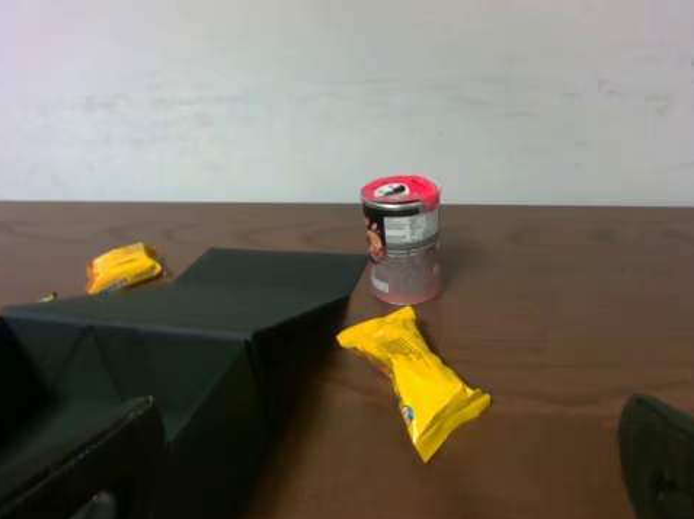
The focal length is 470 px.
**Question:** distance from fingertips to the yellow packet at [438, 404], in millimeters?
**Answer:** approximately 210 mm

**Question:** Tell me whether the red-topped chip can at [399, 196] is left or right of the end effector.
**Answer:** right

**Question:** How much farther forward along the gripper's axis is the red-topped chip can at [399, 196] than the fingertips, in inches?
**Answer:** approximately 12.3 in

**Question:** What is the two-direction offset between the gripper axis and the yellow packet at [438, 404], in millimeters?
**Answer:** 33 mm to the right, then 134 mm down

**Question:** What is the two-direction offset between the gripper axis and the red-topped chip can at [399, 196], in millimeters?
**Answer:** 11 mm to the right, then 46 mm down

